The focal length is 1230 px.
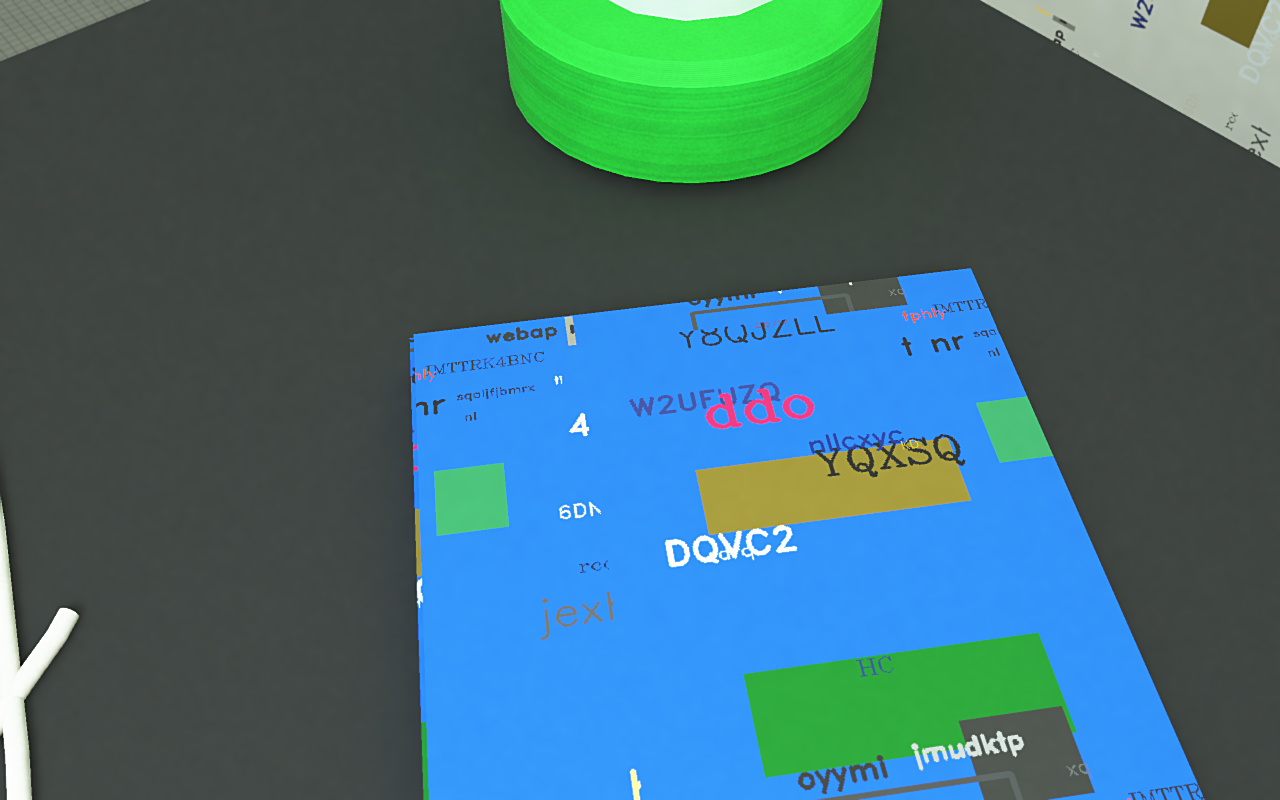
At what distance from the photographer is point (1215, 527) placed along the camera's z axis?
23.1 centimetres

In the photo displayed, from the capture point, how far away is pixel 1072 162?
0.298 meters

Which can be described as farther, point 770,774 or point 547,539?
point 547,539

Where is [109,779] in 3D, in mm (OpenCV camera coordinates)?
(-88, 63, 205)

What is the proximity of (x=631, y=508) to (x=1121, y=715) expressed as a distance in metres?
0.088

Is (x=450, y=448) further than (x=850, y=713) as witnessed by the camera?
Yes

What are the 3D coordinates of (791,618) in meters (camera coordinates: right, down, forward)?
(0.026, 0.037, 0.209)

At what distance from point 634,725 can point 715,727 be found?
0.013 meters

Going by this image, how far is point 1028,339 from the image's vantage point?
262 millimetres

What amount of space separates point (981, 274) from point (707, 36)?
0.081 m

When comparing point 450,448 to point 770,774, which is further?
point 450,448

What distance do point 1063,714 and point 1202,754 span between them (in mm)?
27

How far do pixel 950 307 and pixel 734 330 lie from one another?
0.147 feet

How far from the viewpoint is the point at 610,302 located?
272 mm

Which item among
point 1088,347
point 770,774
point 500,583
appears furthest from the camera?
point 1088,347

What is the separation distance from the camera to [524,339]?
251mm

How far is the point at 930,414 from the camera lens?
9.30 inches

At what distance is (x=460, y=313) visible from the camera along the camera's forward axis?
0.271 metres

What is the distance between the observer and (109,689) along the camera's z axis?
216mm

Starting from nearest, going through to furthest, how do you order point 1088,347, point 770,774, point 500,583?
point 770,774
point 500,583
point 1088,347

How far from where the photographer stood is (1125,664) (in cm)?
20.2

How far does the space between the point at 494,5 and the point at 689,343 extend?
0.147 metres

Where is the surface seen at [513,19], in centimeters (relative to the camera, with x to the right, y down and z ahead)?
(-2.9, -8.8, 28.6)
